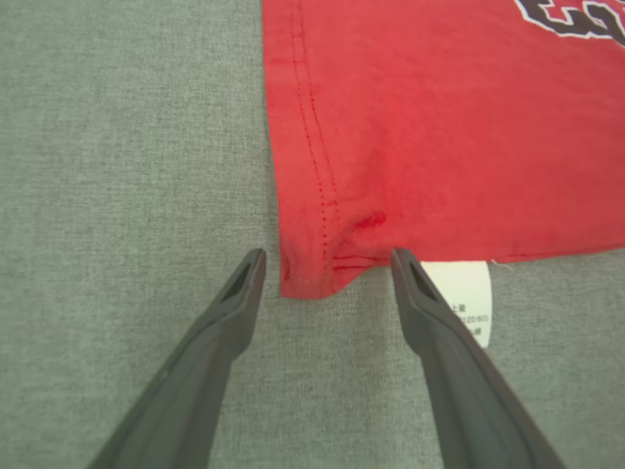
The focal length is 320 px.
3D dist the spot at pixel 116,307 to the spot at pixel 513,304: 13.3 cm
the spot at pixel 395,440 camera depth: 9.9 cm
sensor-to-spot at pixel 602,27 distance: 16.8 cm
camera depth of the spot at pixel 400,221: 10.9 cm
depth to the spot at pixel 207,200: 11.0 cm
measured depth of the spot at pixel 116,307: 9.9 cm
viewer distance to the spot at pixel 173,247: 10.5 cm
